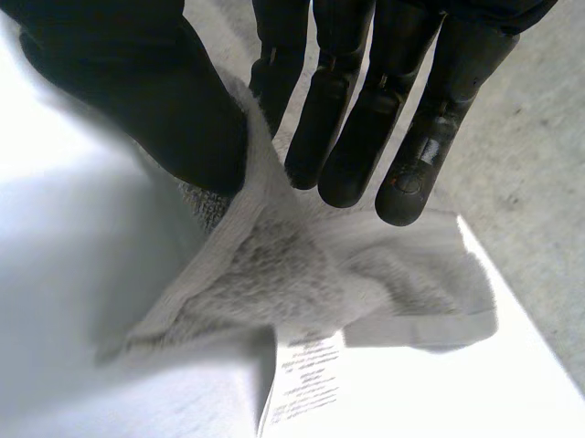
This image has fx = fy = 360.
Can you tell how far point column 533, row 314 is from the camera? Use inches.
That's 20.6 inches.
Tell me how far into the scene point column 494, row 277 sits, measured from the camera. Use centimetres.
Roughly 51.9 centimetres.
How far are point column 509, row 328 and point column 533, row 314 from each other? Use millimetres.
Roughly 144 millimetres in a straight line.
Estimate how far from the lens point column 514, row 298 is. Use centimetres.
Maybe 52.2 centimetres.
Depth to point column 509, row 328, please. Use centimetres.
Estimated at 42.0 centimetres.
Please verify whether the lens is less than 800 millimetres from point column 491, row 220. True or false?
true
